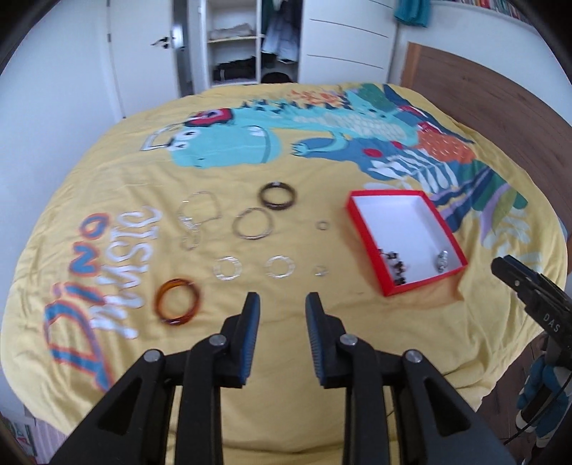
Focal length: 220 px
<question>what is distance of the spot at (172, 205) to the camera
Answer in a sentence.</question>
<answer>The spot at (172, 205) lies at roughly 41.9 cm from the camera.</answer>
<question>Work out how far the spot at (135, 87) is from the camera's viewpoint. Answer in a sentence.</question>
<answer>Relative to the camera, the spot at (135, 87) sits at a depth of 131.0 cm.</answer>
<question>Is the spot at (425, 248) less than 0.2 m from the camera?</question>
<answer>no</answer>
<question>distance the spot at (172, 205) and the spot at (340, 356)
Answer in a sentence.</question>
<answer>The direct distance between the spot at (172, 205) and the spot at (340, 356) works out to 44.7 cm.</answer>
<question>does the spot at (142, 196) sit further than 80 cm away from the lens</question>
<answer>no</answer>
